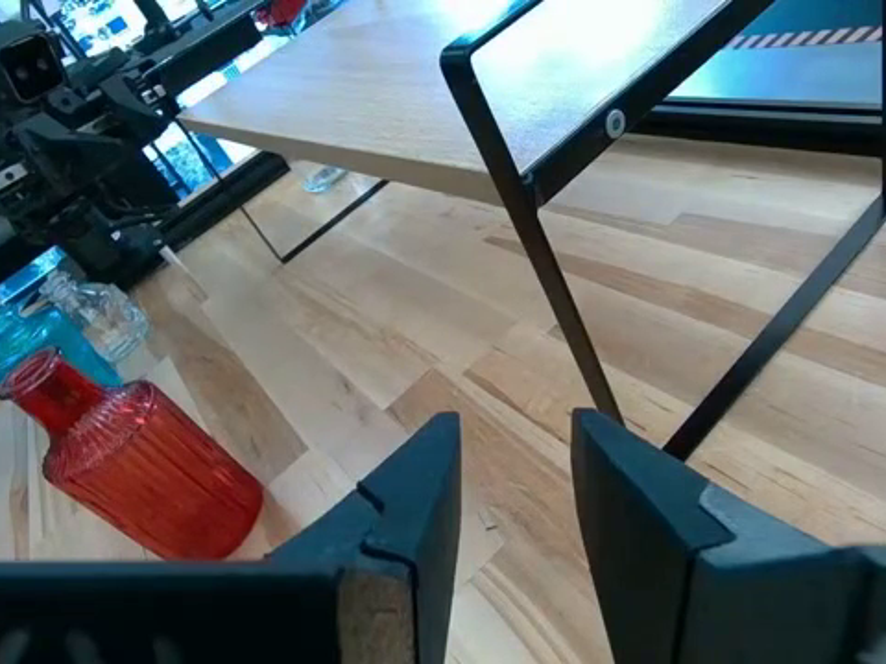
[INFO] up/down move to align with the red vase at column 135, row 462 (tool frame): down: 9 cm
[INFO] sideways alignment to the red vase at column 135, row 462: left: 16 cm
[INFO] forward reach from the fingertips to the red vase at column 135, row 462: 14 cm
